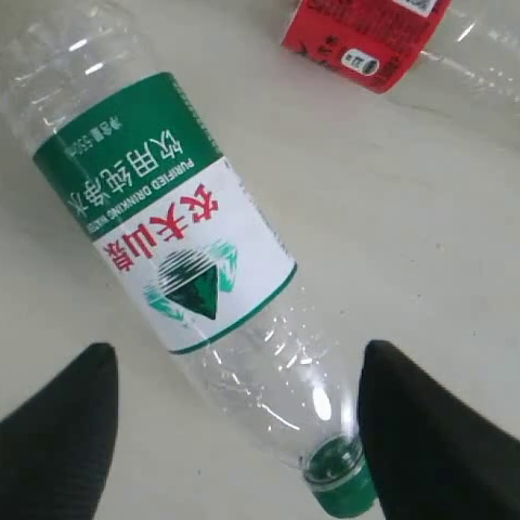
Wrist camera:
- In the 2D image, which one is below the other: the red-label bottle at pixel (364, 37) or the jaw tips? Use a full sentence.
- The jaw tips appear below the red-label bottle at pixel (364, 37) in the 2D image.
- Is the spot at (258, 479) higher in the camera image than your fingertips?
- No.
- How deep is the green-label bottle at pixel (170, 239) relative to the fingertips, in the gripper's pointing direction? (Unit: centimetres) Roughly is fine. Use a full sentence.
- To be level with the green-label bottle at pixel (170, 239), the gripper must still advance 7 centimetres.
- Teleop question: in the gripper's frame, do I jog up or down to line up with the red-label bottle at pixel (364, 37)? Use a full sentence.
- To aim directly at the red-label bottle at pixel (364, 37), the end effector must shift, in its own frame, up.
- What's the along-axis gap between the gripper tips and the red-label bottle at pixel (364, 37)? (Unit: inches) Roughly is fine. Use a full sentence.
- The axial distance from the jaws to the red-label bottle at pixel (364, 37) is 4 inches.
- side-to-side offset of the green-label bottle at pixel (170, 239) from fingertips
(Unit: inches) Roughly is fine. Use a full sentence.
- Relative to the jaws, the side-to-side position of the green-label bottle at pixel (170, 239) is 1 inch left.
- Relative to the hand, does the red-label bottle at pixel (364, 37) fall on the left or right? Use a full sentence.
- The red-label bottle at pixel (364, 37) lies to the gripper's right.
